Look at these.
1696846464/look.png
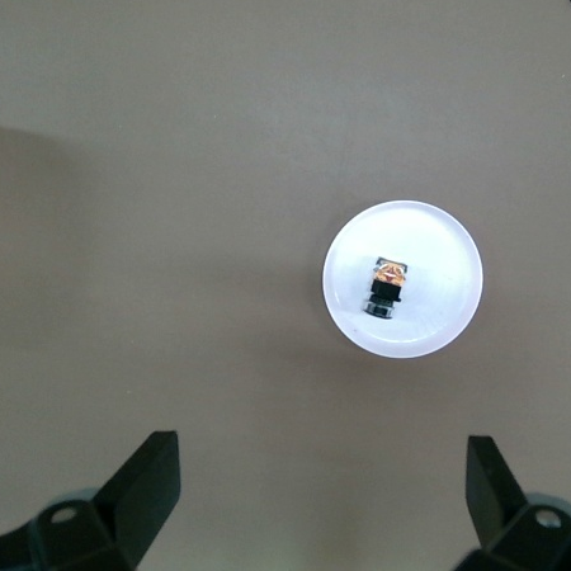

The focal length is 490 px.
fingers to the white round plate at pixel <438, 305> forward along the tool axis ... 16.6 in
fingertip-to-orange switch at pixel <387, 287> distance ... 15.6 in
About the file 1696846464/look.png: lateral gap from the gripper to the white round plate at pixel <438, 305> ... right: 4.3 in
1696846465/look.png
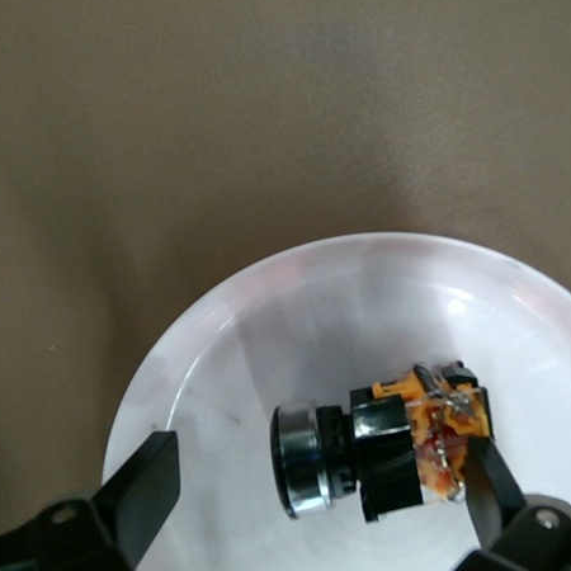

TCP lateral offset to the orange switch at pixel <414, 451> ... right: 1.0 in
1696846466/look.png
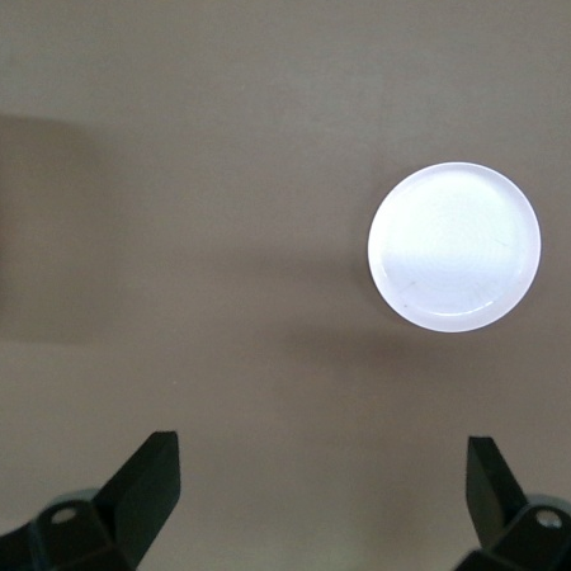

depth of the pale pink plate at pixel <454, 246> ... 21.4 in
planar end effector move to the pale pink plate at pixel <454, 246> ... right: 4.7 in / up: 1.6 in
